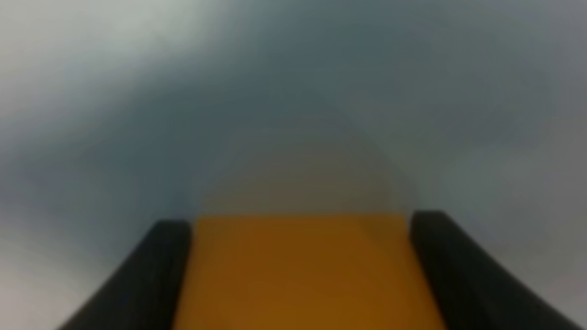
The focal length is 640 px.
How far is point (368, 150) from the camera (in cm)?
11.8
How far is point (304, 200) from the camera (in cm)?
12.1
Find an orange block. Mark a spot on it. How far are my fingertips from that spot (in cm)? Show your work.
Where the fingertips would meet: pixel (291, 254), depth ≈ 12.0 cm
Orange block: pixel (286, 278), depth ≈ 10.1 cm
Ahead = object depth − fingertip depth = 10.1 − 12.0 = -1.9 cm
Right of the fingertips ≈ -0.2 cm
Down from the fingertips ≈ -0.1 cm
Total distance = √(ahead² + right² + down²) = √((-1.9)² + (-0.2)² + (-0.1)²) = 1.9 cm
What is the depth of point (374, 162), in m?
0.12
